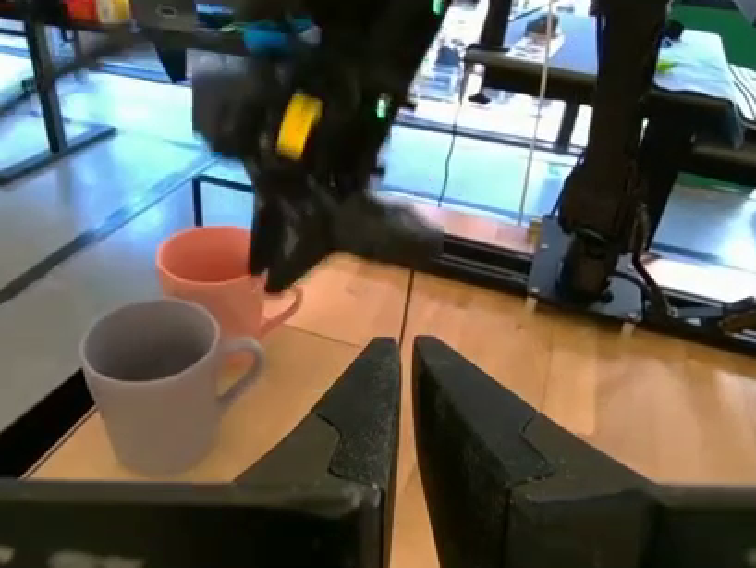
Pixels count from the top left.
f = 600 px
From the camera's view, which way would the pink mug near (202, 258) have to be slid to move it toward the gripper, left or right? right
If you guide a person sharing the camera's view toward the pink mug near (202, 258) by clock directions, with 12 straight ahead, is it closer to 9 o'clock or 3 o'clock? 9 o'clock
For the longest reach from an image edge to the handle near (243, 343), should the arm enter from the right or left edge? right
